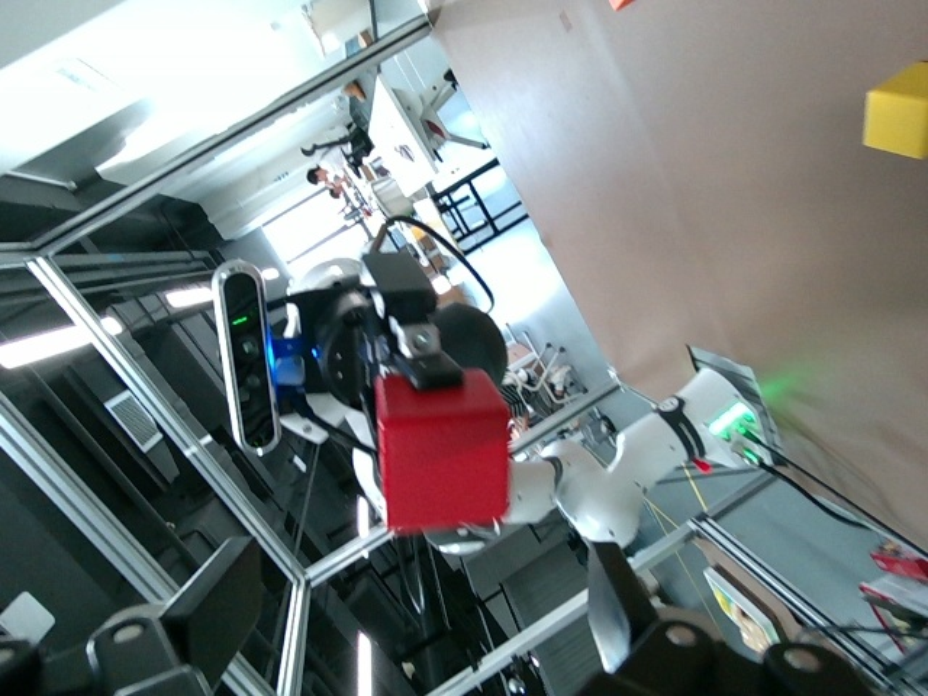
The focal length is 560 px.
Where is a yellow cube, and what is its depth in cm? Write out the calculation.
Pixel: (896, 105)
Endpoints: (895, 76), (895, 152)
Size in the image = 152 - 76 = 76 px
True size ≈ 5.8 cm
Distance from the camera = focal length · true size / size in the image = 560 · 5.8 / 76 = 42.7 cm
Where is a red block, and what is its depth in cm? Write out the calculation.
Pixel: (442, 438)
Endpoints: (440, 391), (450, 527)
Size in the image = √((450 - 440)² + (527 - 391)²) = 136 px
True size ≈ 5.5 cm
Distance from the camera = focal length · true size / size in the image = 560 · 5.5 / 136 = 22.6 cm
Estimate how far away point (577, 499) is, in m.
1.037
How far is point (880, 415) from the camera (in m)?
0.729
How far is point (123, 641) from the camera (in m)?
0.102
